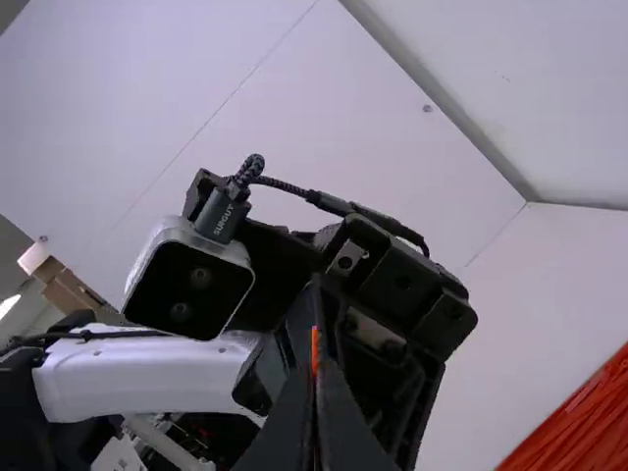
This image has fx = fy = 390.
In this picture, how far from the camera is point (268, 385) (cm)? I'd say 14.9 cm.
In this picture, how far from the camera is point (393, 24) (cm)? I'd say 74.7 cm.
In this picture, how far from the camera is point (409, 343) (cm)? I'd say 15.5 cm.
In this picture, how far from the camera is point (610, 129) (cm)? I'd say 52.0 cm.
In this picture, how far from the camera is point (152, 438) (cm)? I'd say 107.0 cm.
